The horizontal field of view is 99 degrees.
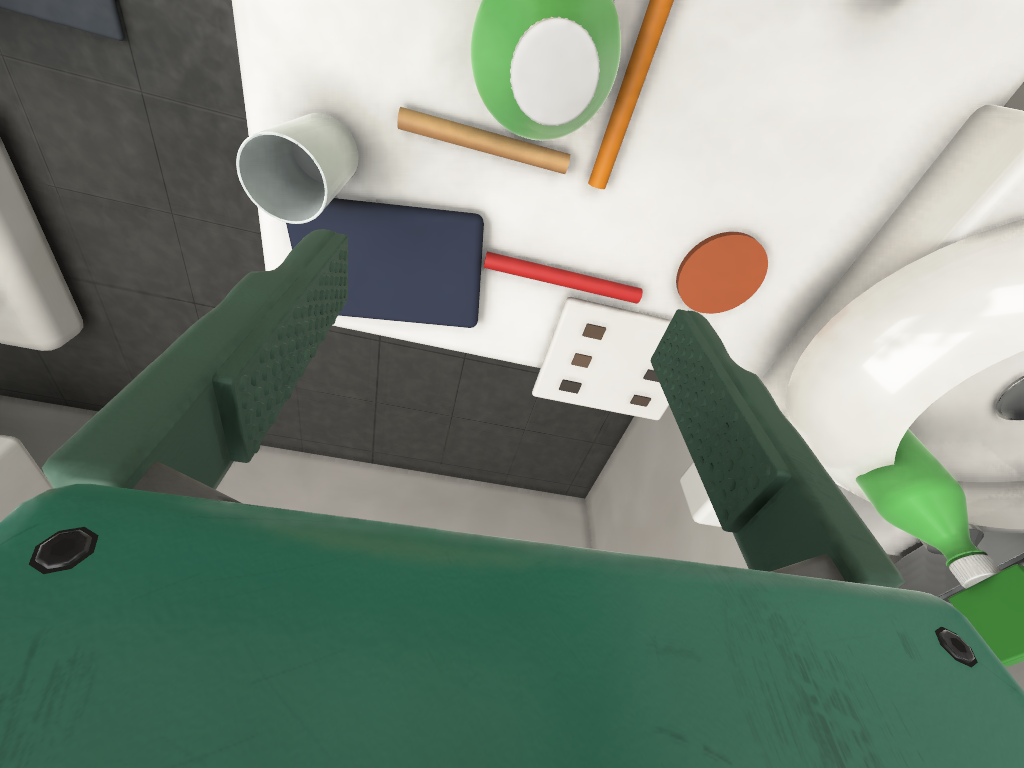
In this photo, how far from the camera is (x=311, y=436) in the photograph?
73.09 inches

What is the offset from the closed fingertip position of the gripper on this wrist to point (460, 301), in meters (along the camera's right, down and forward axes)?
(-0.053, -0.057, 0.302)

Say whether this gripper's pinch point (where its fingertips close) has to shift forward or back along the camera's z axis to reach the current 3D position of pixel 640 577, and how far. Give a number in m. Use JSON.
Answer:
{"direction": "back", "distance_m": 0.094}

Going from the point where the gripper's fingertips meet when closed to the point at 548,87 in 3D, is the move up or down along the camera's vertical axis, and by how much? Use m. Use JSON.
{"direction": "up", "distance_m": 0.081}

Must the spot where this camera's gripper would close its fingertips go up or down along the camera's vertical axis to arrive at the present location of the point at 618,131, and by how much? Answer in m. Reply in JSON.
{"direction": "up", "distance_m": 0.173}

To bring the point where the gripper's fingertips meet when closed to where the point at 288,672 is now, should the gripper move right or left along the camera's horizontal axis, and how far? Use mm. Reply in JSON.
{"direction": "left", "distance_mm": 19}

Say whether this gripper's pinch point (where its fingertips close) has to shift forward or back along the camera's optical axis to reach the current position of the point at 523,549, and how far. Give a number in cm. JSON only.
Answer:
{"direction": "back", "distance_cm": 9.5}

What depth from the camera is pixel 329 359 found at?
1591mm

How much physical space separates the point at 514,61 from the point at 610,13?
85mm

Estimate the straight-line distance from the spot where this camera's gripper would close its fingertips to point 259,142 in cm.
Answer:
28.4

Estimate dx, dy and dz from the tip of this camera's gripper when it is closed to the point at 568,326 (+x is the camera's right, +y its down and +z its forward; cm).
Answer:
(6.0, -3.6, 32.8)

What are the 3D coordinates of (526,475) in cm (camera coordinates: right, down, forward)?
(6.6, 41.5, 200.1)

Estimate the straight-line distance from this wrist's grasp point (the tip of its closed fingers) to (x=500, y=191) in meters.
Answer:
0.289

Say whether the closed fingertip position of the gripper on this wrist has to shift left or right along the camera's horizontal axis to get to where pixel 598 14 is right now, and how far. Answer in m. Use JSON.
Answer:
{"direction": "right", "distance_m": 0.037}

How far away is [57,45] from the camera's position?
1.016 m

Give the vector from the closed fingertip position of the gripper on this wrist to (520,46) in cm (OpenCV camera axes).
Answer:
(0.2, -9.0, 0.8)

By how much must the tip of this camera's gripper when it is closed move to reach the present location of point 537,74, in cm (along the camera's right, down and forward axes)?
(0.8, -8.4, 1.3)

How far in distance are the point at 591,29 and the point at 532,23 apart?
0.089 feet

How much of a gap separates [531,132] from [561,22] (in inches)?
3.25

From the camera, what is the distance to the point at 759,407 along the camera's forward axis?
108 mm
